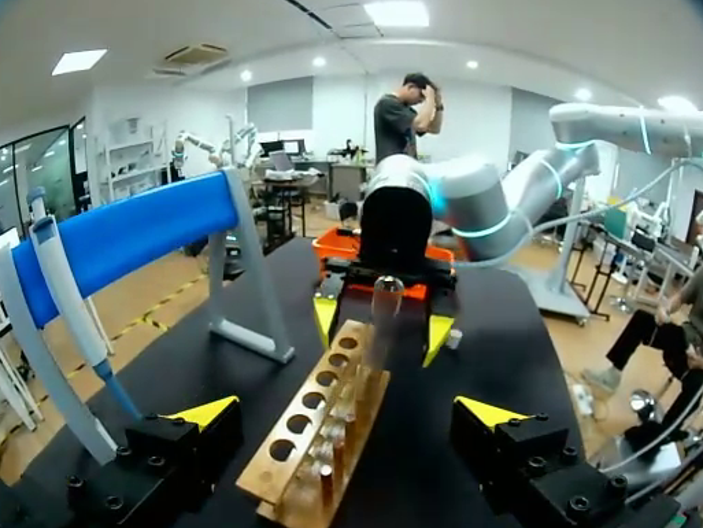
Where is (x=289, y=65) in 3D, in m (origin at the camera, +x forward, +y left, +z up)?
(4.048, 1.005, 3.429)

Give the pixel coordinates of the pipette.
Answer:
(63, 296)

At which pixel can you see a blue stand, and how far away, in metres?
(118,240), 0.198 metres

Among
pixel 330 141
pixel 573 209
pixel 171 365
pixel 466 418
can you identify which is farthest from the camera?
pixel 330 141

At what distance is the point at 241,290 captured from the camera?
0.592 meters

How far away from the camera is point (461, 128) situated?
454.9cm

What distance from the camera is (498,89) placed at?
4.033 metres

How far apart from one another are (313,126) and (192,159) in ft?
7.898

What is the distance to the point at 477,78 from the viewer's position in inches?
157.77

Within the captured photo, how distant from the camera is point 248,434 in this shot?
282mm

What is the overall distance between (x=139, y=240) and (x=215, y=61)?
15.656 feet

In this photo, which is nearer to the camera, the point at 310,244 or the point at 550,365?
the point at 550,365

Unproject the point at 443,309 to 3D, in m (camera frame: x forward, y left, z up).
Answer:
(0.253, -0.083, -0.040)

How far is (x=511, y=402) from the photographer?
0.329m

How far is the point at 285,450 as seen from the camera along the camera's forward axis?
266mm

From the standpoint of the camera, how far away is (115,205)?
7.76 inches

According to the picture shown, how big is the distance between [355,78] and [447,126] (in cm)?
191.2

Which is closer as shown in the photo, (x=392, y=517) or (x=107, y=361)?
(x=107, y=361)

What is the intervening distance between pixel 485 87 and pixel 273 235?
14.651ft
